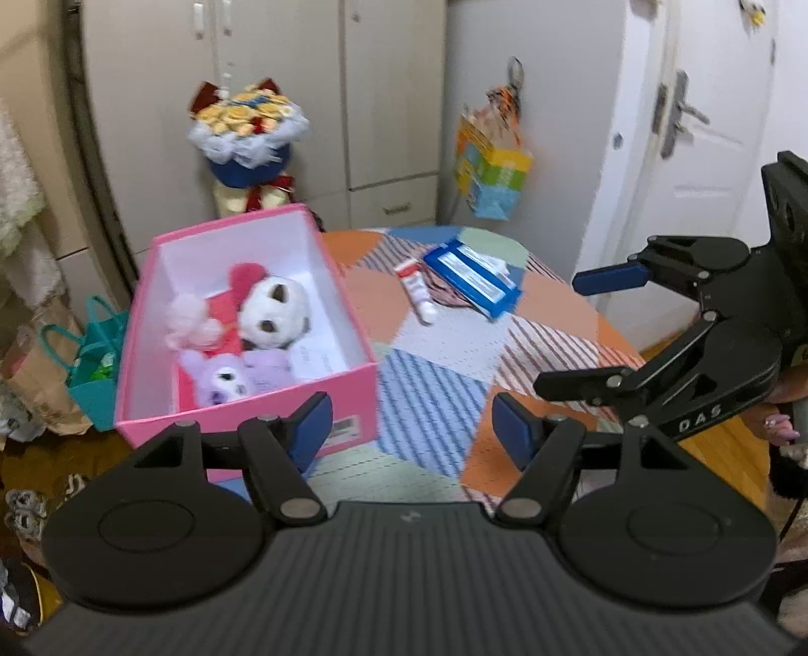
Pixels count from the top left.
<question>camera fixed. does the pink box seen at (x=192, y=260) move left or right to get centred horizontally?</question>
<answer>right</answer>
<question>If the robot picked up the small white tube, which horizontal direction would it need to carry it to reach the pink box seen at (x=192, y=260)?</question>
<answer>left</answer>
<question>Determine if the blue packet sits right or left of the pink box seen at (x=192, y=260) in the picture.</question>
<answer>right</answer>
